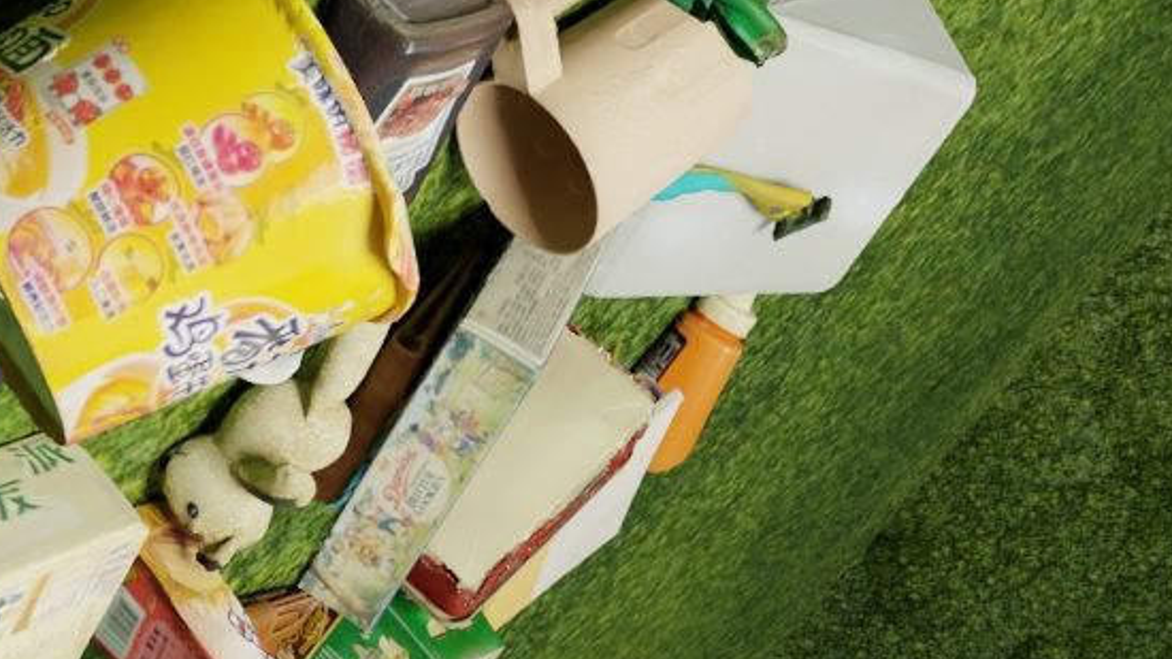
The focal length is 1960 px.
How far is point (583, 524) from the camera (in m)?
1.24
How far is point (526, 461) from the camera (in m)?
1.06
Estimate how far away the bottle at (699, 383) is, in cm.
133.0
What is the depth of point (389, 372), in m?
0.93
